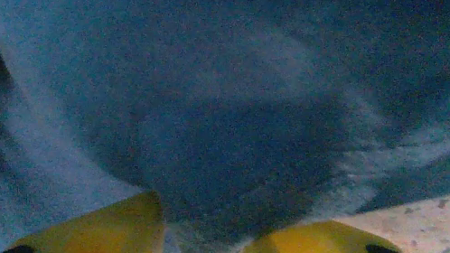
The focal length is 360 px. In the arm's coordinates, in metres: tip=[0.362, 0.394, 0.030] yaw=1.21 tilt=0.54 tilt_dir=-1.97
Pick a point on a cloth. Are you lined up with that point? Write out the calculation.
Cloth: at (239, 38)
Going straight down, the gripper lands at: (196, 209)
Offset right in the picture ~ 0.009 m
Offset up in the picture ~ 0.048 m
Picture right, in the arm's axes = (cos(yaw), sin(yaw)) = (cos(1.21), sin(1.21)) = (0.353, 0.936)
Picture up, in the arm's axes = (-sin(yaw), cos(yaw)) = (-0.936, 0.353)
Move = offset right * picture right + offset up * picture up = 0.009 * (0.353, 0.936) + 0.048 * (-0.936, 0.353) = (-0.042, 0.025) m
New position = tip + move = (0.362, 0.394) + (-0.042, 0.025) = (0.320, 0.419) m
Length of the move = sqrt((-0.042)**2 + 0.025**2) = 0.049 m
Lined up (within 0.02 m)? 0.049 >= 0.02, so no
